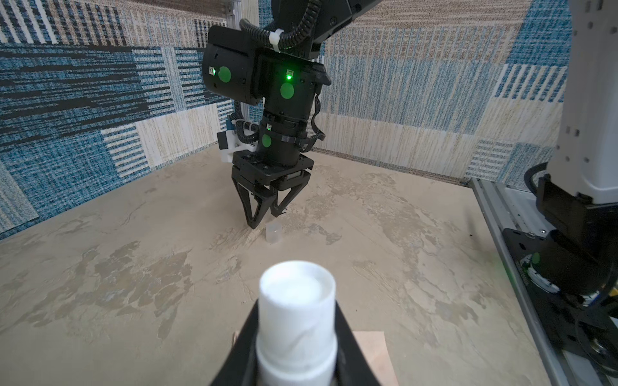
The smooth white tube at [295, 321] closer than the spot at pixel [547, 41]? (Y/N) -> Y
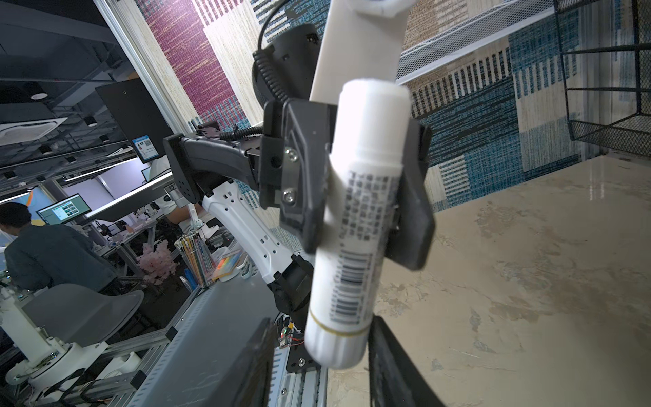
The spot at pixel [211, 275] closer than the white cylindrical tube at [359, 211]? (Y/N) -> N
